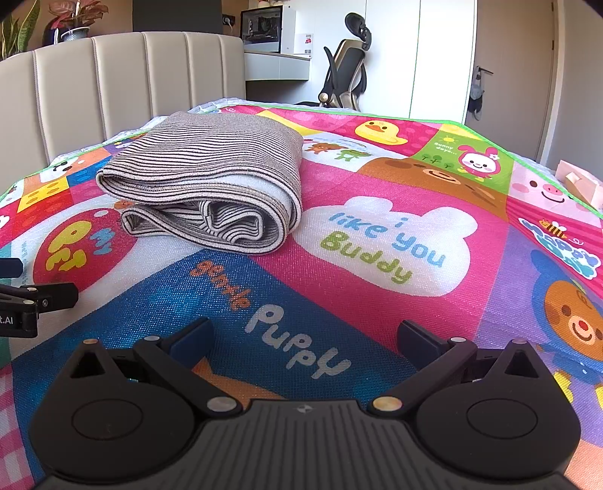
The distance separating the surface at (368,387) and the surface at (492,402) is roughly 82 millimeters.
The estimated depth of the surface at (196,289) from the camera is 171 millimeters.
In this image, the depth of the surface at (492,402) is roughly 49 millimeters.
From the lens, the surface at (420,141) is about 529 millimeters away.
The camera depth at the surface at (373,119) is 606 millimeters.
Between the surface at (368,387) and the surface at (522,148), the one lying at greater depth is the surface at (522,148).
